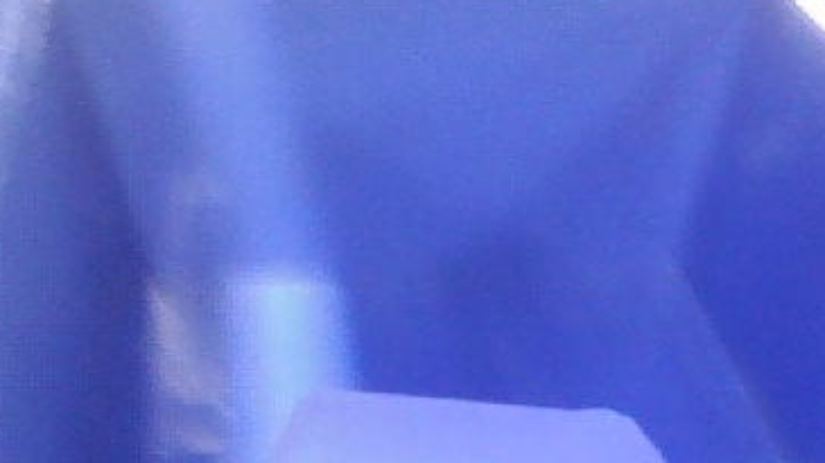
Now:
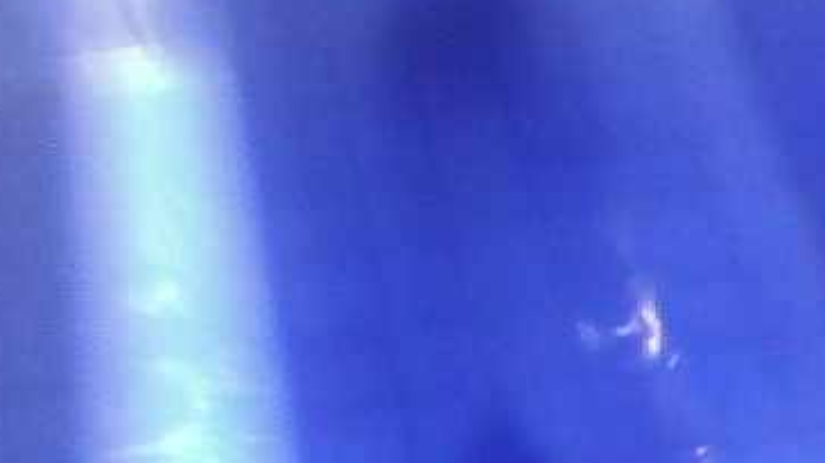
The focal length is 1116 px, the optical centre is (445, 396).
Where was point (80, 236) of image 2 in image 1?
[218, 374]
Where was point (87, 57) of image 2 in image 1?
[234, 263]
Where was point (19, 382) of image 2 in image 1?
[168, 457]
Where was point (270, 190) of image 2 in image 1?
[358, 356]
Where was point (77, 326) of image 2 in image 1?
[213, 427]
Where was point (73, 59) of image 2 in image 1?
[225, 263]
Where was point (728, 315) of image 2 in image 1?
[698, 450]
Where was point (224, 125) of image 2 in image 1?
[327, 316]
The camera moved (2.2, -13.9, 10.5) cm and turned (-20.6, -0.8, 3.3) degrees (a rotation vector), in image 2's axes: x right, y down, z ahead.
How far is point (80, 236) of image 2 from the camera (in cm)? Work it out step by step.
Same point in image 1: (218, 374)
Lens distortion: small
With the camera's turn undone = (218, 374) rotated by (20.6, 0.8, -3.3) degrees = (205, -34)
Parallax in y = -34 − 236 = -270 px
Pixels from centre = -34 − 396 = -430 px
Depth = (focal length × move down − pixels from centre × move ahead) ÷ parallax = (1116 × (-13.9) − (-430) × 10.5) ÷ (-270) = (-15512.4 − (-4515)) ÷ (-270) = -10997.4 ÷ (-270) = 40.7 cm
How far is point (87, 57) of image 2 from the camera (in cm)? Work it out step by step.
Same point in image 1: (234, 263)
Lens distortion: small
With the camera's turn undone = (234, 263) rotated by (20.6, 0.8, -3.3) degrees = (206, -167)
Parallax in y = -167 − 57 = -224 px
Pixels from centre = -167 − 396 = -563 px
Depth = (focal length × move down − pixels from centre × move ahead) ÷ parallax = (1116 × (-13.9) − (-563) × 10.5) ÷ (-224) = (-15512.4 − (-5911.5)) ÷ (-224) = -9600.9 ÷ (-224) = 42.9 cm
